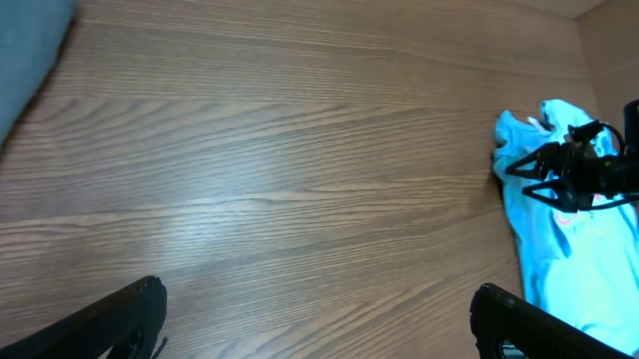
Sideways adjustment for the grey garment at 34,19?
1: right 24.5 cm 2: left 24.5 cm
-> 2
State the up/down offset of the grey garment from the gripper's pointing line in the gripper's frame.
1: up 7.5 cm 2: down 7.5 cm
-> 1
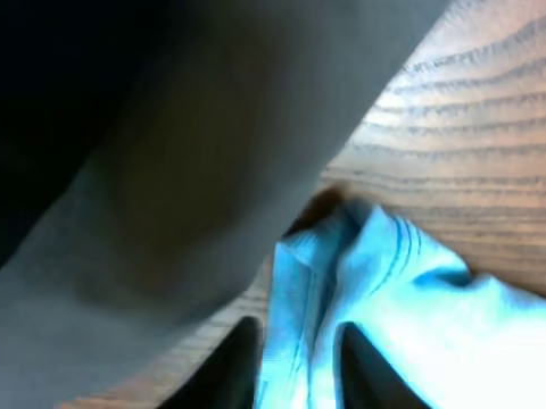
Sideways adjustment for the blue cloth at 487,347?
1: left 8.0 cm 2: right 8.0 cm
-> 2
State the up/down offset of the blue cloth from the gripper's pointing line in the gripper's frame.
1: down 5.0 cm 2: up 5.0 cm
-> 1
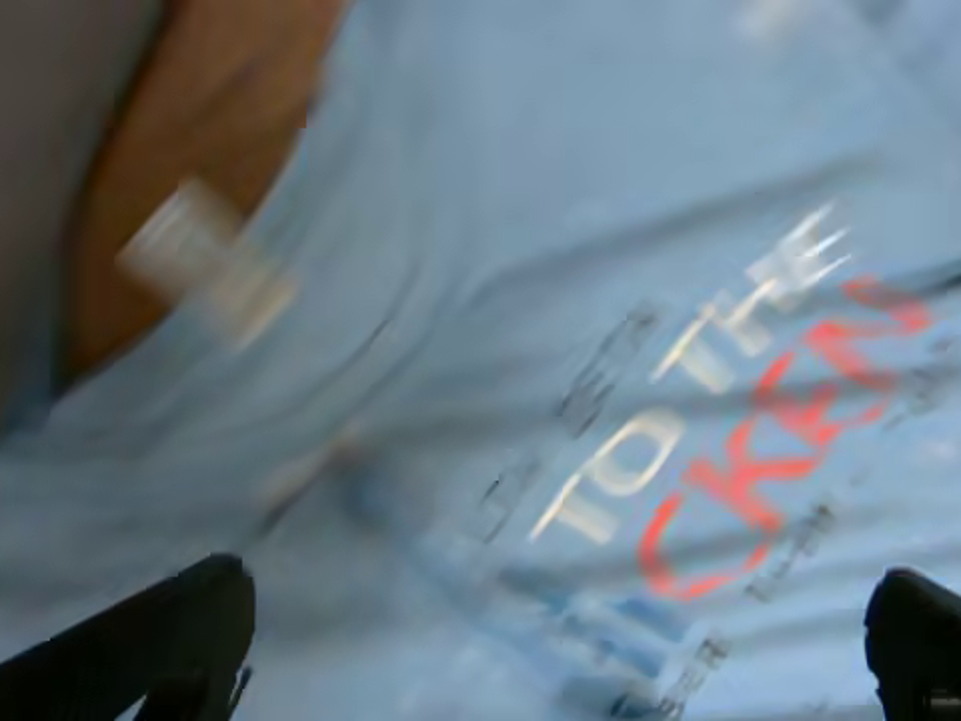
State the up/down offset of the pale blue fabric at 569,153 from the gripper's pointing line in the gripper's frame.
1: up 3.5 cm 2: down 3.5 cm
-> 1
